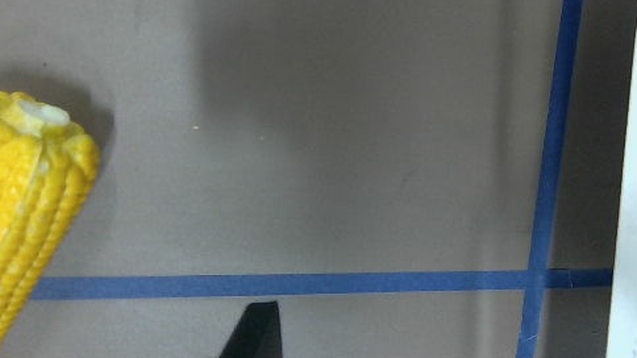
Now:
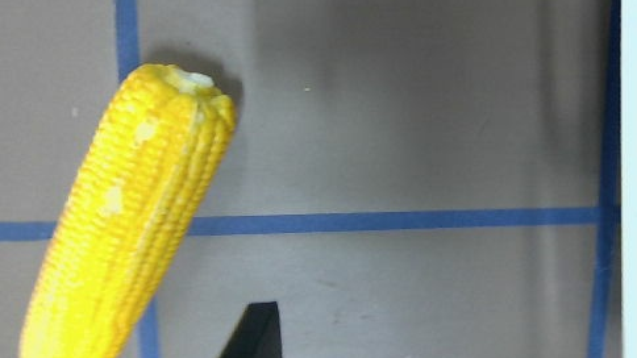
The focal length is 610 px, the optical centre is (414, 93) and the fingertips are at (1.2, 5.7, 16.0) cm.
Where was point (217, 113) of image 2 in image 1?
[70, 160]
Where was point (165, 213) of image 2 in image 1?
out of view
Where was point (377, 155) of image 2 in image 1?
[278, 209]
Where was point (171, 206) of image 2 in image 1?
[1, 276]
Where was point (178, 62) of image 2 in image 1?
[29, 88]
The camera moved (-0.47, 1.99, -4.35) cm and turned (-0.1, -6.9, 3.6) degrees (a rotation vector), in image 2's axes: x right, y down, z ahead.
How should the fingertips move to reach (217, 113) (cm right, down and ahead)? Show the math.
Match in image 1: (70, 160)
Lens distortion: small
Without the rotation = (70, 160) rotated by (0.1, 6.9, -3.6) degrees = (166, 173)
Parallax in y = 173 - 113 = 60 px
Pixels from centre = 173 - 93 = 80 px
Depth = (focal length · move down - pixels from centre · move ahead) / parallax = (610 · 1.99 - 80 · (-4.35)) / 60 = (1213.9 - (-348)) / 60 = 1561.9 / 60 = 26.0 cm
Right of the camera = (x - centre x) · depth / focal length = (217 - 414) · 26.0 / 610 = -8.4 cm
Down from the camera = (y - centre y) · depth / focal length = (113 - 93) · 26.0 / 610 = 0.9 cm
Offset = (right, down, depth) - fingertips = (-8.4, 0.9, 26.0) - (1.2, 5.7, 16.0) = (-9.6, -4.8, 10.0) cm
Would the fingertips close on that exact spot? no
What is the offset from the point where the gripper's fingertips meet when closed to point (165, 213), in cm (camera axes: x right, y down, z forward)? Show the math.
Match in image 1: out of view, so can't triangulate
Depth ≈ 25.7 cm
Right of the camera = (x - centre x) · depth / focal length = (165 - 414) · 25.7 / 610 = -10.5 cm
Down from the camera = (y - centre y) · depth / focal length = (213 - 93) · 25.7 / 610 = 5.1 cm
Offset = (right, down, depth) - fingertips = (-10.5, 5.1, 25.7) - (1.2, 5.7, 16.0) = (-11.7, -0.6, 9.7) cm
Would the fingertips close on that exact spot? no
